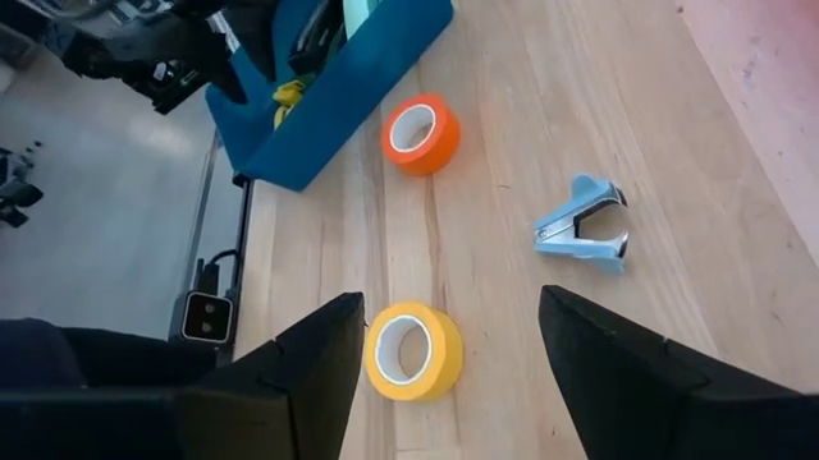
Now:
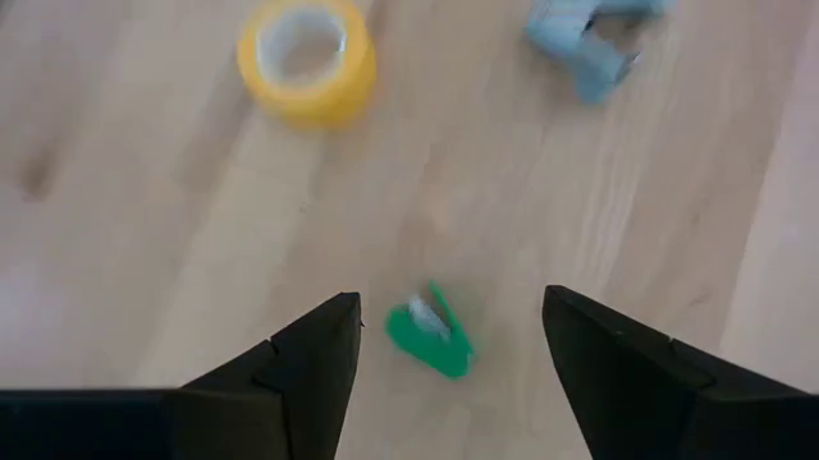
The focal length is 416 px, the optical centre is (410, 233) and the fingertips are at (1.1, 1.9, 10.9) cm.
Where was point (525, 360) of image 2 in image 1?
out of view
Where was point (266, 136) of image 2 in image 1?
[411, 418]
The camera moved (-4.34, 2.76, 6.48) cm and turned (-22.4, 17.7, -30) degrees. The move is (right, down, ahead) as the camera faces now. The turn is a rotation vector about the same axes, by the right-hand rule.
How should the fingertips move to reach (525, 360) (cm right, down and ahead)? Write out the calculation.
Same point in image 1: out of view, so can't triangulate
Estimated depth ≈ 17.6 cm
Right of the camera = (x − centre x) × depth ÷ focal length = (525 − 410) × 17.6 ÷ 416 = 4.9 cm
Down from the camera = (y − centre y) × depth ÷ focal length = (360 − 233) × 17.6 ÷ 416 = 5.4 cm
Offset = (right, down, depth) − fingertips = (4.9, 5.4, 17.6) − (1.1, 1.9, 10.9) = (3.8, 3.5, 6.7) cm
Is that point where the fingertips would close? no
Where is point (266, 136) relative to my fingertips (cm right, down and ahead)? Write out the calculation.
Same point in image 1: (411, 418)
Lens distortion: small
With the camera's turn undone = (411, 418) rotated by (22.4, -17.7, 30) degrees = (236, 200)
Disparity in y = 200 − 136 = 64 px
Pixels from centre = 200 − 233 = -33 px
Depth = (focal length × move down − pixels from centre × move ahead) ÷ disparity = (416 × 2.76 − (-33) × 6.48) ÷ 64 = (1148.16 − (-213.84)) ÷ 64 = 1362 ÷ 64 = 21.3 cm
Right of the camera = (x − centre x) × depth ÷ focal length = (266 − 410) × 21.3 ÷ 416 = -7.4 cm
Down from the camera = (y − centre y) × depth ÷ focal length = (136 − 233) × 21.3 ÷ 416 = -5.0 cm
Offset = (right, down, depth) − fingertips = (-7.4, -5.0, 21.3) − (1.1, 1.9, 10.9) = (-8.5, -6.9, 10.4) cm
Is that point where the fingertips would close? no
